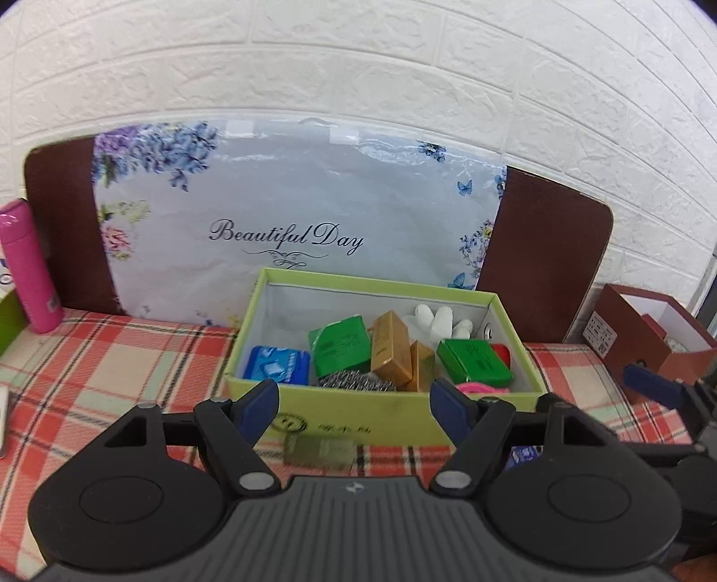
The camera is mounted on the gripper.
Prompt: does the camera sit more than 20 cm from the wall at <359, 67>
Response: yes

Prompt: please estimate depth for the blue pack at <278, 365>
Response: around 29 cm

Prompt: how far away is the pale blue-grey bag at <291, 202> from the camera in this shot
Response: around 33 cm

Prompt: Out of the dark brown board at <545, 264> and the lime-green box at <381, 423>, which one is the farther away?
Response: the dark brown board

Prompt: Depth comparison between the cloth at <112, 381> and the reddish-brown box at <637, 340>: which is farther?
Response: the reddish-brown box

